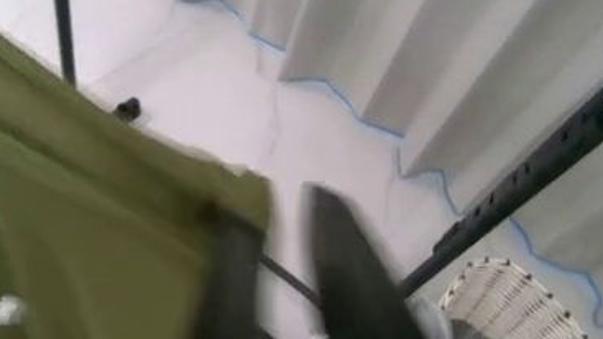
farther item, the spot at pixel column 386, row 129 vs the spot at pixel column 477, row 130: The spot at pixel column 386, row 129
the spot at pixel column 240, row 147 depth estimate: 135 centimetres
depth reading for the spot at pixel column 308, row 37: 143 centimetres
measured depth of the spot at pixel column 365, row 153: 147 centimetres
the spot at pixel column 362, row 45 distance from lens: 143 centimetres
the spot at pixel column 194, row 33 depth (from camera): 154 centimetres
